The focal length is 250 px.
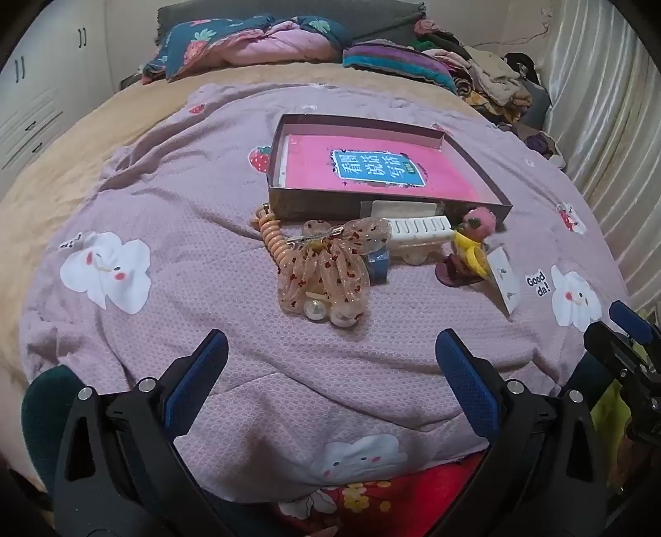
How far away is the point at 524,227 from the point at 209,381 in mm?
422

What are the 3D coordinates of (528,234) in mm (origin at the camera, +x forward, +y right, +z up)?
(294, 296, 42)

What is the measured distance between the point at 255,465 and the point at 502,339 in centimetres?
23.8

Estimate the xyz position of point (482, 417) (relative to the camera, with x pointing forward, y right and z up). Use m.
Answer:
(0.061, 0.050, -0.050)

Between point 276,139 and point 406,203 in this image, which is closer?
point 406,203

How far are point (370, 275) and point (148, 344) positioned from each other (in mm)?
201

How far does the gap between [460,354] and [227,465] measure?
6.35 inches

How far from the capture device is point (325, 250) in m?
0.189

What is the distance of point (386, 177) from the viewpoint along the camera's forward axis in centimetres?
32.6

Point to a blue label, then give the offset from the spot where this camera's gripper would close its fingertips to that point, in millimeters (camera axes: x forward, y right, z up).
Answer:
(372,165), offset (206, 60, 172)

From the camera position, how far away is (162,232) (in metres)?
0.234

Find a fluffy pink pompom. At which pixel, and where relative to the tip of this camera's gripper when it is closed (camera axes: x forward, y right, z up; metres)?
(477,221), offset (0.113, 0.162, 0.081)

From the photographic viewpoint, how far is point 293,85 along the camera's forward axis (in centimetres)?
57.7

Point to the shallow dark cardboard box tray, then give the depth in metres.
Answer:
[317,204], 0.243 metres

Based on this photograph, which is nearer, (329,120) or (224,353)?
(224,353)

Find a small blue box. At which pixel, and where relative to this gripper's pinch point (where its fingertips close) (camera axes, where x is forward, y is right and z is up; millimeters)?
(378, 264), offset (81, 41, 33)

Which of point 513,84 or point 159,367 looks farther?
point 513,84

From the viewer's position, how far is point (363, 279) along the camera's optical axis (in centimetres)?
17.7

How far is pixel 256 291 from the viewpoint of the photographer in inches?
8.14

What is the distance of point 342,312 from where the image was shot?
0.562 ft

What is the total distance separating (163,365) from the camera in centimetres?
15.4

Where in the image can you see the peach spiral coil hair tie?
(271, 236)
